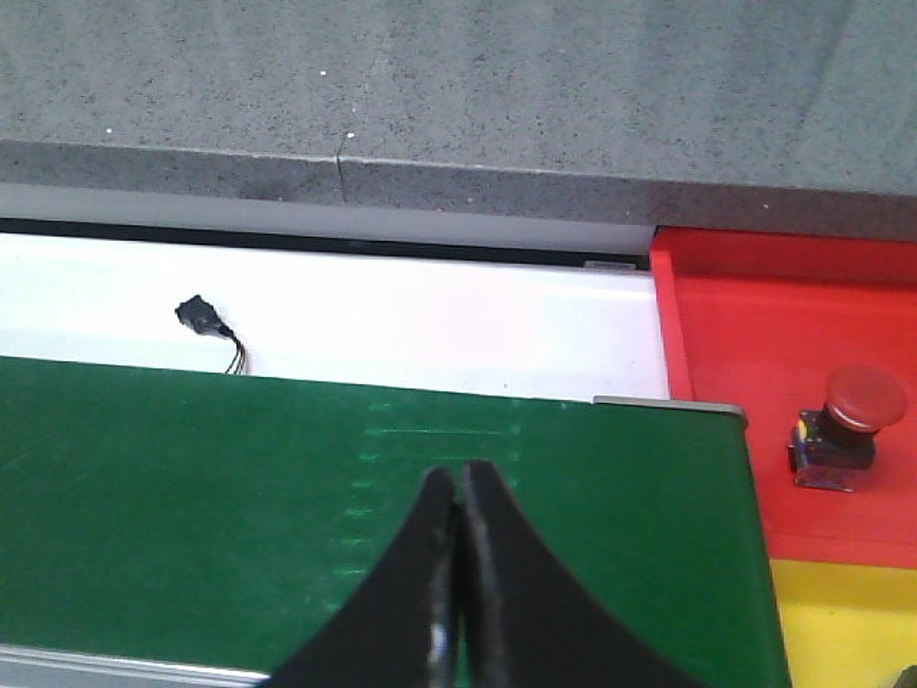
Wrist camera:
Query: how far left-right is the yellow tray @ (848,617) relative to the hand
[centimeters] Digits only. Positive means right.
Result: +19.7
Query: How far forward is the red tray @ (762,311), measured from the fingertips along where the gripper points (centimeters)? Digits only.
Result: 36.6
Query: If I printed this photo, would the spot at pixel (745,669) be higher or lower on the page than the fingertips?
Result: lower
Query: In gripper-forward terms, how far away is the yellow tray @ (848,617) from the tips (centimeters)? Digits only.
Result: 18.2
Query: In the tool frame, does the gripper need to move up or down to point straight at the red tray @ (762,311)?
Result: down
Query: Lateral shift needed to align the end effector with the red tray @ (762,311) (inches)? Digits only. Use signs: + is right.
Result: +8.5
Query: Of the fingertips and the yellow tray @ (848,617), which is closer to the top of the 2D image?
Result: the fingertips
